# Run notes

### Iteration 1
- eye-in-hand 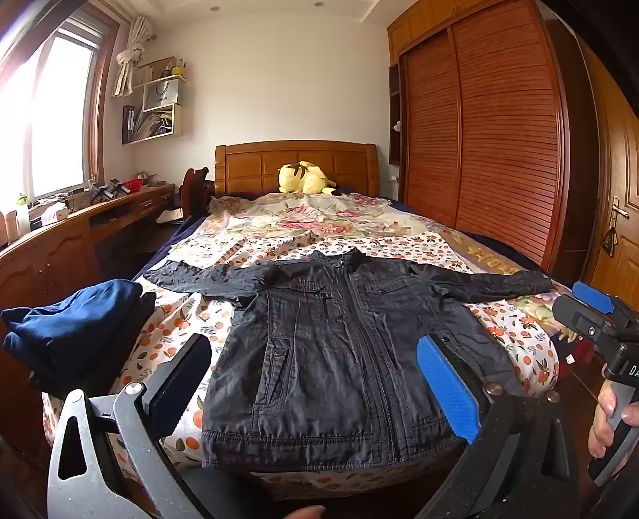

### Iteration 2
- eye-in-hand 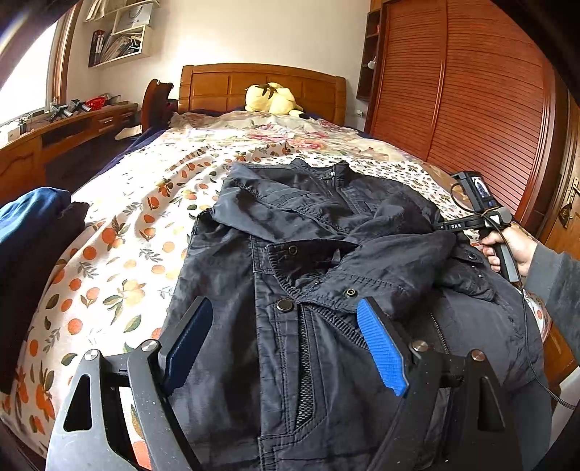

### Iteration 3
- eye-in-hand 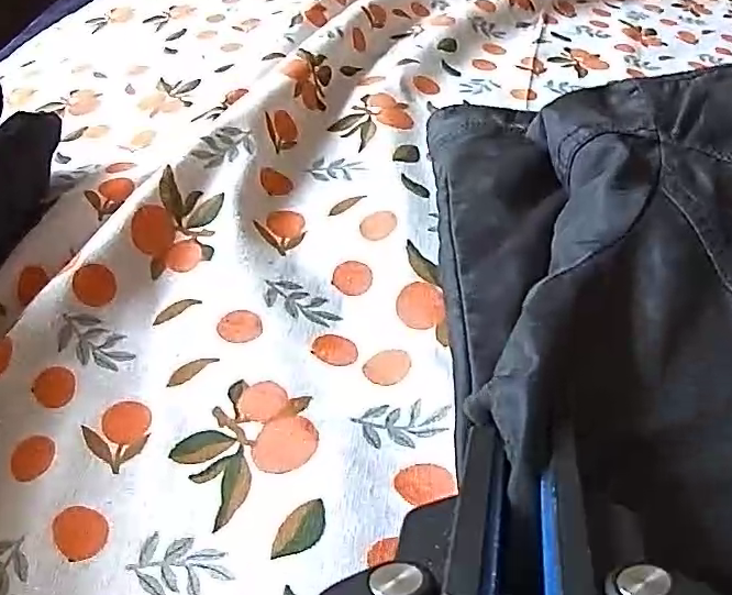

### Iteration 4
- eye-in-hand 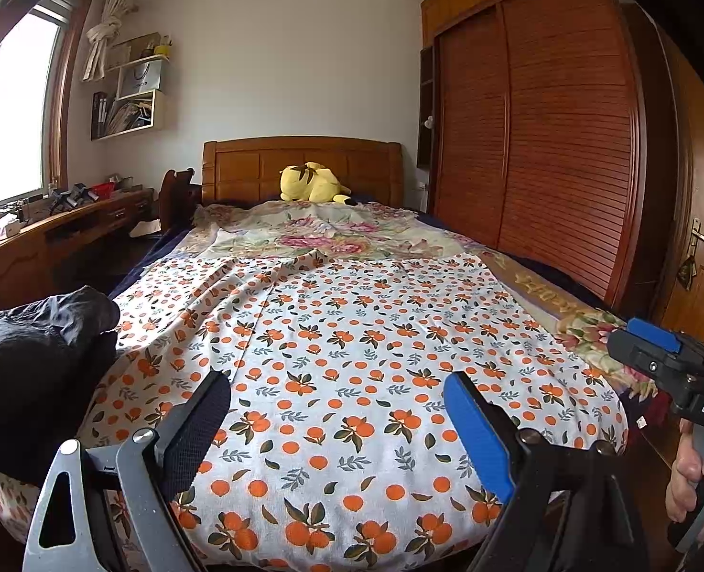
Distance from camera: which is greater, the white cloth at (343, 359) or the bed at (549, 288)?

The bed

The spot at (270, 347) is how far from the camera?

50.2 cm

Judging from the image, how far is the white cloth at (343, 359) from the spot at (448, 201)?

155.3 cm

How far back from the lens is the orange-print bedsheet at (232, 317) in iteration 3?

28.4 cm

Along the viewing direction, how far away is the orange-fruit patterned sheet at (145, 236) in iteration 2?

27.7 cm

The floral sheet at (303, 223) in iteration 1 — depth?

132.3 cm

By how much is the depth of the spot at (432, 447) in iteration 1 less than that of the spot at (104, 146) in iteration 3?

17.8 cm

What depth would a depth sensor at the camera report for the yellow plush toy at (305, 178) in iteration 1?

182.4 cm

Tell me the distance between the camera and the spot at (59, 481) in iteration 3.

21.7 cm

